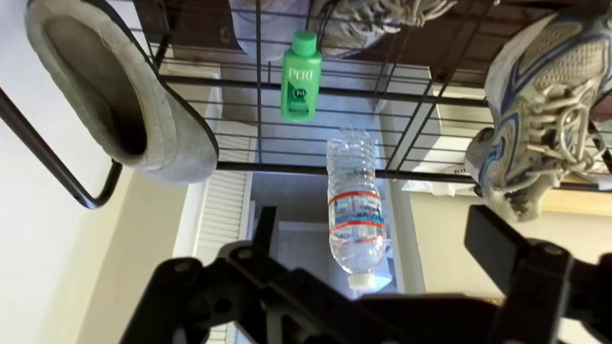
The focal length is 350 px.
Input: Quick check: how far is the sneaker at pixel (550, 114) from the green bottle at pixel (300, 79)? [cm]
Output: It's about 24.5 cm.
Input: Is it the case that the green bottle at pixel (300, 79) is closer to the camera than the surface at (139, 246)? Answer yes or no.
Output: Yes.
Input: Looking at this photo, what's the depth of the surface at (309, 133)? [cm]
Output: 227.0 cm, roughly.
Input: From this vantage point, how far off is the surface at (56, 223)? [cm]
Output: Roughly 88.7 cm.
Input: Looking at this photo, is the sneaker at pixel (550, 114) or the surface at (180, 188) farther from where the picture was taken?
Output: The surface at (180, 188).
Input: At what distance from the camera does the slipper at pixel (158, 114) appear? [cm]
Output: 34.5 cm or so.
